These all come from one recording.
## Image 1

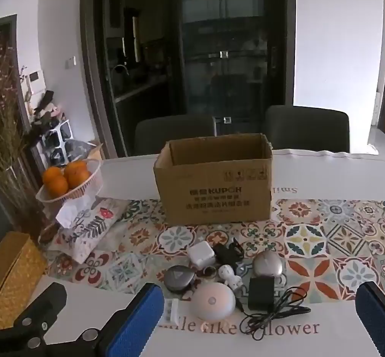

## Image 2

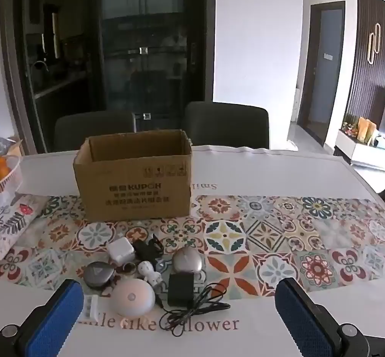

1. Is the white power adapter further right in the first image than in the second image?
yes
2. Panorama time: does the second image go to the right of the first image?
yes
